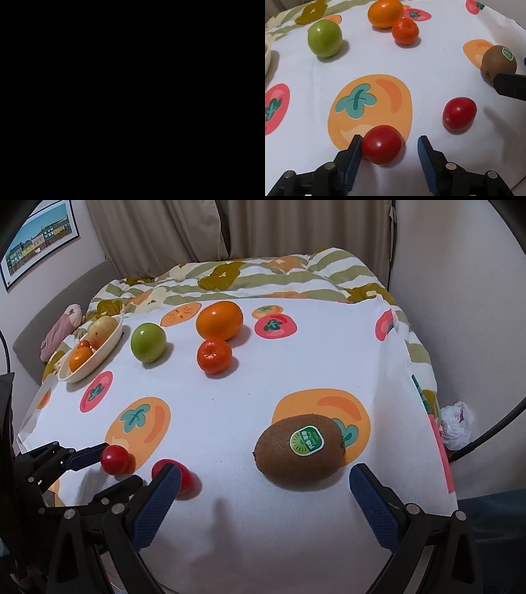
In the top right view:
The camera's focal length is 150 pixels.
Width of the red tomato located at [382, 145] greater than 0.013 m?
Yes.
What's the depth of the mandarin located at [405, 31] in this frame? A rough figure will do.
Roughly 0.18 m.
